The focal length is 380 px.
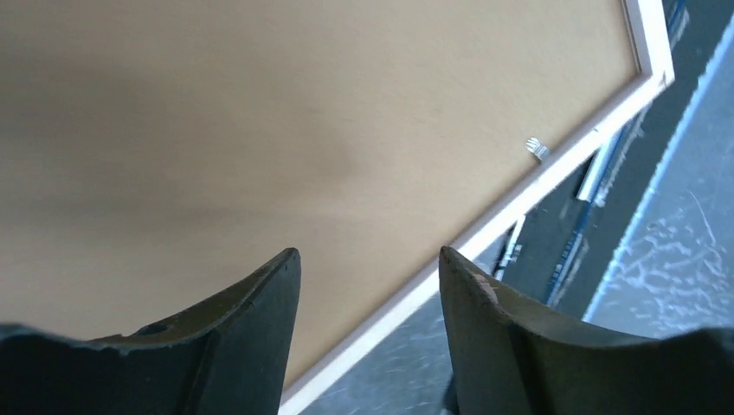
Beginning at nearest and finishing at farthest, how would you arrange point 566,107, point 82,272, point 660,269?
point 82,272, point 566,107, point 660,269

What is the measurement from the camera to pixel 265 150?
175mm

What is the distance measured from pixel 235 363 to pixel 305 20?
145 mm

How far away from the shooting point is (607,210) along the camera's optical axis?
11.32 inches

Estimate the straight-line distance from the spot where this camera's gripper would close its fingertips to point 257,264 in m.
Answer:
0.07

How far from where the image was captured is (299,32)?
16.5 centimetres

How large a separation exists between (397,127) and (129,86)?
12.0cm

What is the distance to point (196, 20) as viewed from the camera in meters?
0.15

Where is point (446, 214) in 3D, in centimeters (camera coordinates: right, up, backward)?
(4.4, -0.4, -22.4)

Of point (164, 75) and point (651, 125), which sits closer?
point (164, 75)

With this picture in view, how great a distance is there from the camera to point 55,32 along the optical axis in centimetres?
13.8

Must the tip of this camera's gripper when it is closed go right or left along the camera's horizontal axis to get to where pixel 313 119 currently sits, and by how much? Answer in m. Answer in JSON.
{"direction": "left", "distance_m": 0.026}

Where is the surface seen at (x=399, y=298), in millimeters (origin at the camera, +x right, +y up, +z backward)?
(16, -55, -231)

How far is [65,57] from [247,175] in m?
0.08

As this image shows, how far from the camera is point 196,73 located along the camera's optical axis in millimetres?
158

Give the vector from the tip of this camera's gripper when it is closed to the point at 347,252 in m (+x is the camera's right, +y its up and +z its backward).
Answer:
(-0.012, -0.006, -0.061)

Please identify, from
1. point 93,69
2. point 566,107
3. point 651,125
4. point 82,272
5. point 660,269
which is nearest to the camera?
point 93,69

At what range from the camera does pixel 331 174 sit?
0.620 ft

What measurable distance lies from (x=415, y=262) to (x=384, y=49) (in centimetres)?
12.3

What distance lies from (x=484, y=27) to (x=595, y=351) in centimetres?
18.4

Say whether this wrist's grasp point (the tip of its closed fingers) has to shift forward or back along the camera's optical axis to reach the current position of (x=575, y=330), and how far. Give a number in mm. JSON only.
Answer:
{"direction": "back", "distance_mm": 80}

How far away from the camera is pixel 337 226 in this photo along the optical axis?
20.1 cm

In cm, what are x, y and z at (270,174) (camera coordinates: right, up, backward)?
(-4.9, 1.6, -17.9)

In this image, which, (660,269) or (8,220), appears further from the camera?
(660,269)

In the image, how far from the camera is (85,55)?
0.14m

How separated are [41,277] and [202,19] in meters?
0.13

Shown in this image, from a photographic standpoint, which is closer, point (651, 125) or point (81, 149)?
point (81, 149)
